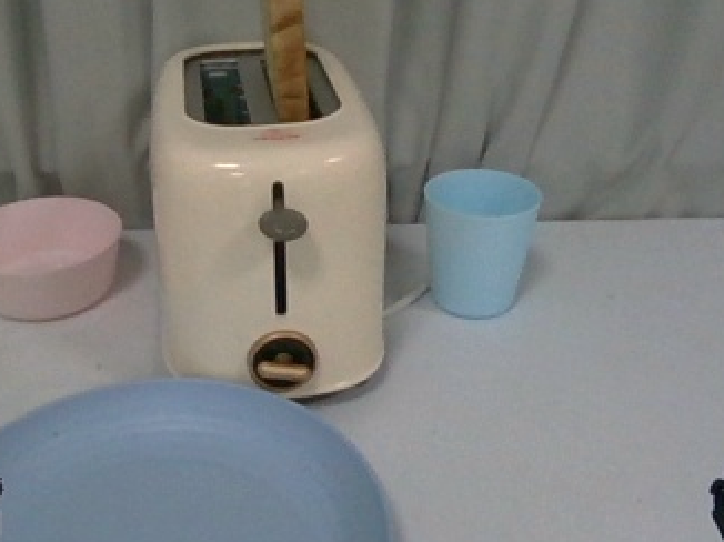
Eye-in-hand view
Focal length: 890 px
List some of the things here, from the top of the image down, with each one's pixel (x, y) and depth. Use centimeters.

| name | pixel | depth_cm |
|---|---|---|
| blue cup | [480, 225] | 58.8 |
| cream toaster | [269, 232] | 45.6 |

